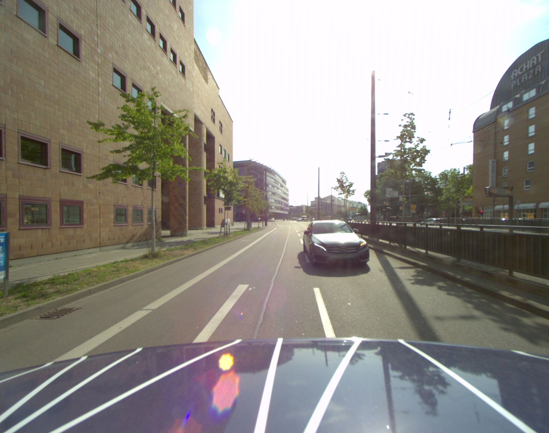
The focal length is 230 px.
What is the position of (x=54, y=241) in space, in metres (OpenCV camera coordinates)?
(-7.61, 0.86, 8.35)

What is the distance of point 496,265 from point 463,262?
100 cm

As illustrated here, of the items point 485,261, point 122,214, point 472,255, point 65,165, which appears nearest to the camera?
point 485,261

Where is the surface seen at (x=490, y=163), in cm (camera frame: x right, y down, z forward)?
(3953, -958, 4180)

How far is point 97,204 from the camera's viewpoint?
33.1 feet

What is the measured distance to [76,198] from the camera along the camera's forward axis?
918 centimetres

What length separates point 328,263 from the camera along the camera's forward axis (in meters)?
8.39

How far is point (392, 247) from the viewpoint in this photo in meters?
9.69

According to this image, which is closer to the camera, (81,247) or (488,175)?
(81,247)

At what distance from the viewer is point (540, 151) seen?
34.1m

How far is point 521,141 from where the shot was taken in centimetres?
3718

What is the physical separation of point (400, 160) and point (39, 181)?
13.6m

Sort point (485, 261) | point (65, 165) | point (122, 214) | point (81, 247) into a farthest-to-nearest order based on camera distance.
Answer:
1. point (122, 214)
2. point (65, 165)
3. point (81, 247)
4. point (485, 261)

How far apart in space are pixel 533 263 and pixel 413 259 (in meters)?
3.87

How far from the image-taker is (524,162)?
36.5 m

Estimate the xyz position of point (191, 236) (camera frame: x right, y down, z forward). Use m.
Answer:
(-6.89, 1.66, 19.72)

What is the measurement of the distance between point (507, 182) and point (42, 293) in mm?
57601

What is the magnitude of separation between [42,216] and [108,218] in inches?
102

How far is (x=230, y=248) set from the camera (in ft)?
44.1

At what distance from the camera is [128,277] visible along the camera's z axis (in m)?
6.81

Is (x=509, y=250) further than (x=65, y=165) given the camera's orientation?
No

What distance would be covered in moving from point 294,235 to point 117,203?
13.6 metres

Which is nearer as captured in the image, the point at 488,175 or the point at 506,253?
the point at 506,253
